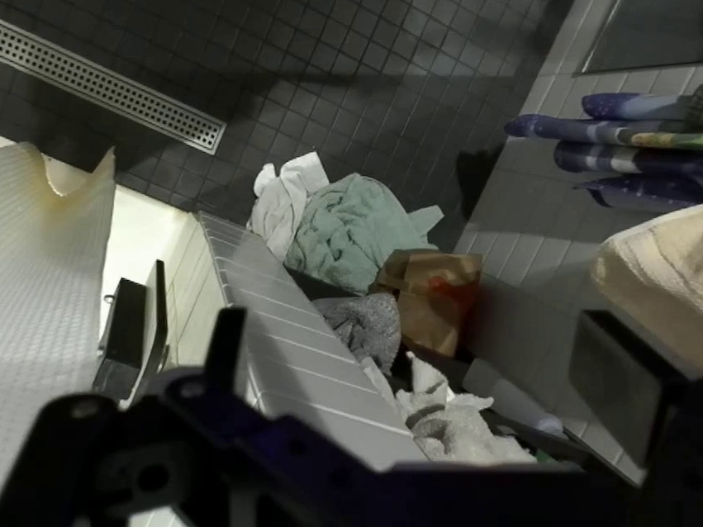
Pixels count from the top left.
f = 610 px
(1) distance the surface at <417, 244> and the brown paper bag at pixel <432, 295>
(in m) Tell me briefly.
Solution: Somewhere around 0.230 m.
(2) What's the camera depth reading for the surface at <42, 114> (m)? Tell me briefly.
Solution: Close to 1.145 m.
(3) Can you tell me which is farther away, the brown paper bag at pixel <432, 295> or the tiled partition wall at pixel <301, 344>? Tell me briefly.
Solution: My answer is the brown paper bag.
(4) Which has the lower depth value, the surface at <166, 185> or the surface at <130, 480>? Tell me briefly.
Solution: the surface at <130, 480>
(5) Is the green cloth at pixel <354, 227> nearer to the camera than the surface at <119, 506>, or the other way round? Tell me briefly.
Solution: The surface at <119, 506>, by the look of it.
